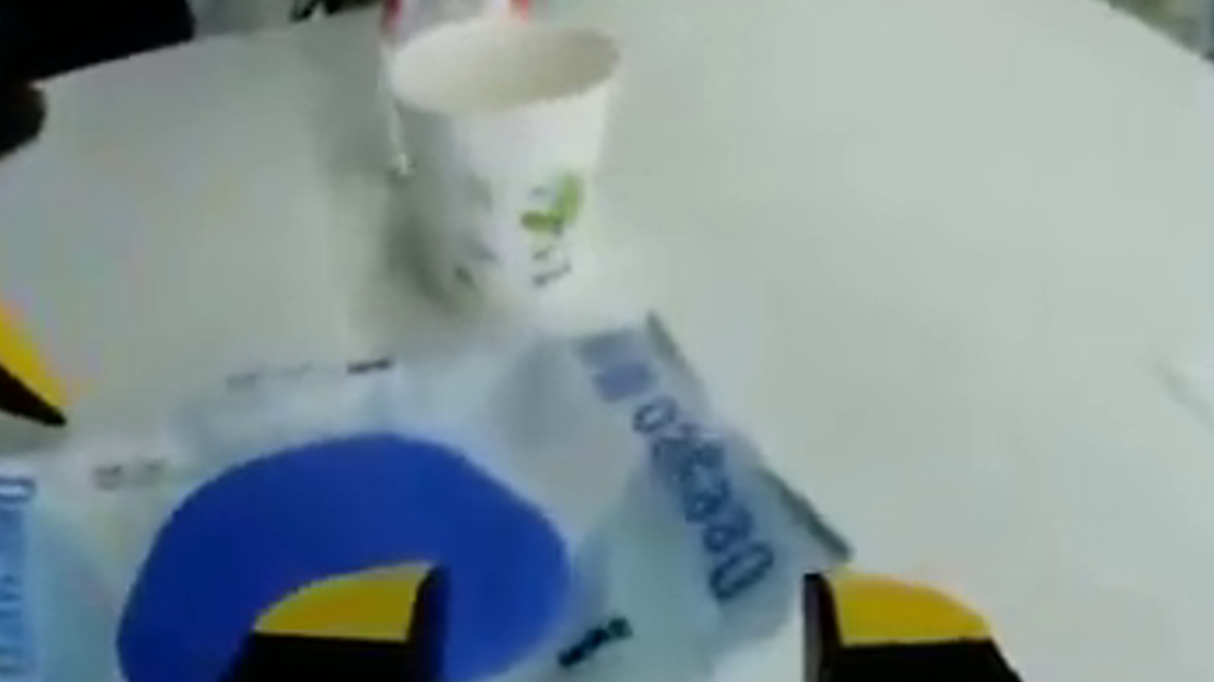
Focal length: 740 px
**Question:** Along whichever side is longest, how long is the cup at (512, 64)?
**Answer:** about 9.5 cm

**Question:** In the real world, how wide is the cup at (512, 64)?
**Answer:** about 5.2 cm

